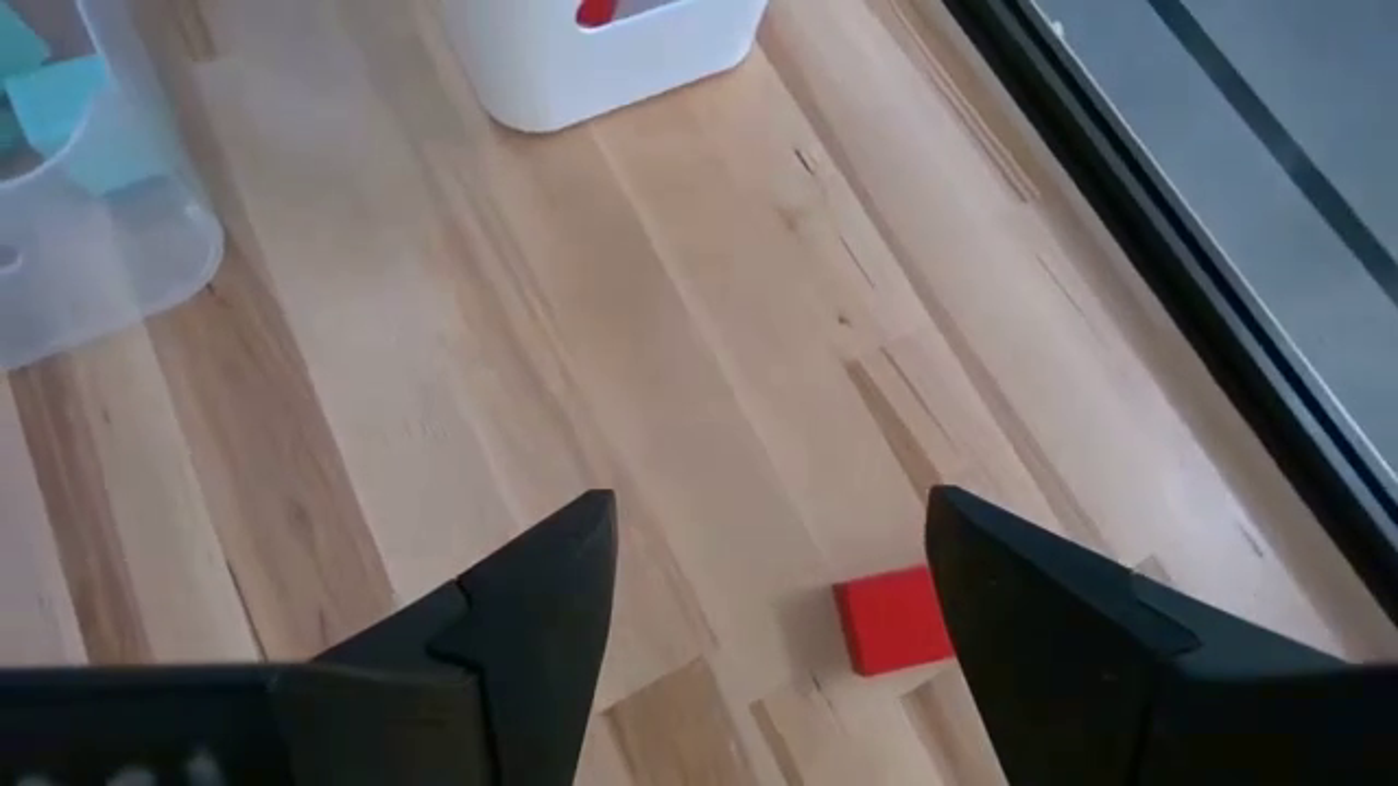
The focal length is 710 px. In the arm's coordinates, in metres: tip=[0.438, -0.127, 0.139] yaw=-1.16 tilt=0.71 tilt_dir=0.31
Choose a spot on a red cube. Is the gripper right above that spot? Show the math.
Red cube: pixel (894, 623)
Going straight down, the gripper lands at: (707, 592)
Gap right in the picture ≈ 0.062 m
Gap up in the picture ≈ -0.011 m
Picture right, in the arm's axes = (cos(yaw), sin(yaw)) = (cos(-1.16), sin(-1.16)) = (0.399, -0.917)
Picture up, in the arm's axes = (-sin(yaw), cos(yaw)) = (0.917, 0.399)
Move = gap right * picture right + gap up * picture up = 0.062 * (0.399, -0.917) + (-0.011) * (0.917, 0.399) = (0.015, -0.061) m
Target = tip + move = (0.438, -0.127) + (0.015, -0.061) = (0.453, -0.188) m
Distance to move = sqrt(0.015^2 + (-0.061)^2) = 0.063 m
Lined up (within 0.02 m)? 0.063 >= 0.02, so no
